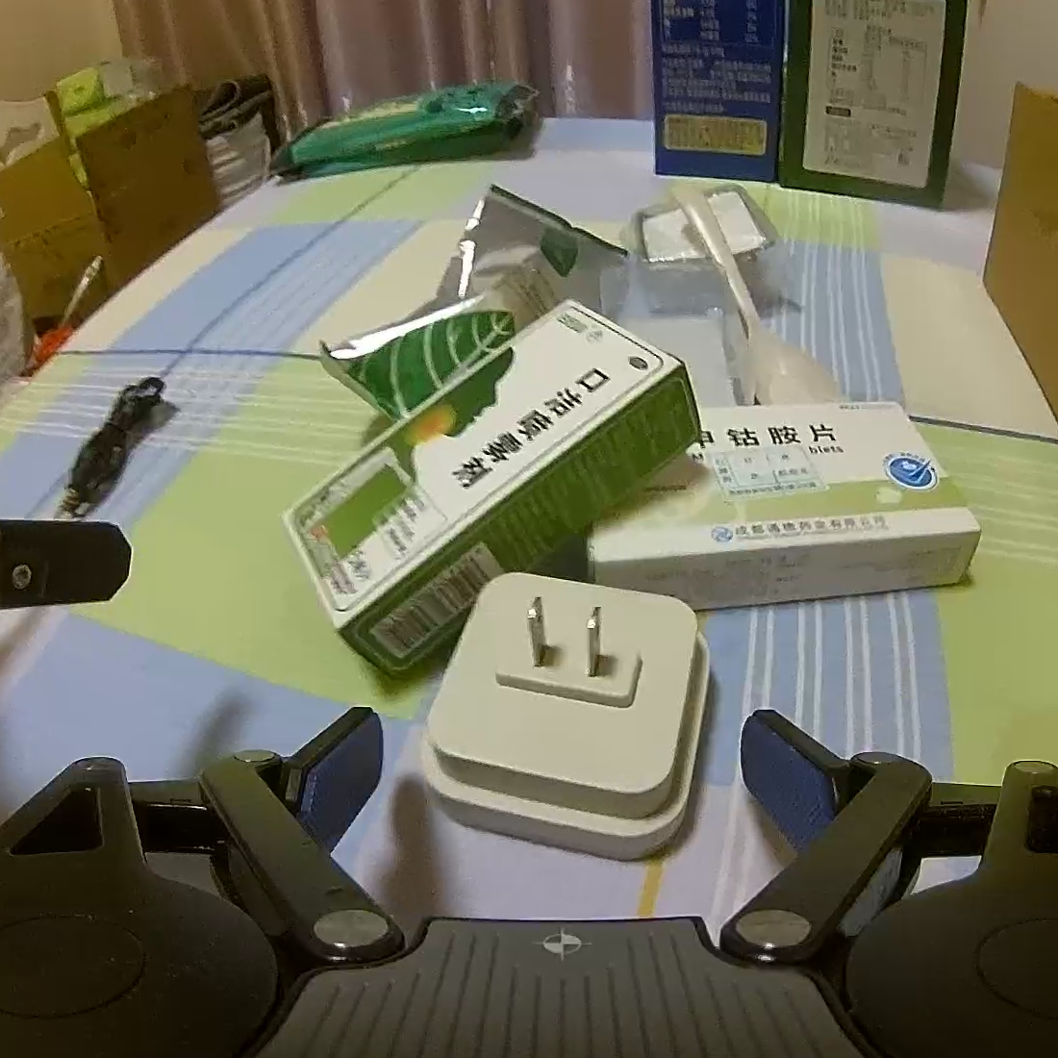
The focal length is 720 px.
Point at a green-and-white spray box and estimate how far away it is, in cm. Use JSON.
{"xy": [486, 499], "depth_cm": 17.9}
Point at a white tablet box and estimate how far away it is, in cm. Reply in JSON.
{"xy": [793, 509], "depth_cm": 20.2}
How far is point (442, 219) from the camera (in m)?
0.44
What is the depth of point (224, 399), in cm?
31.1
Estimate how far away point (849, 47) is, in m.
0.37
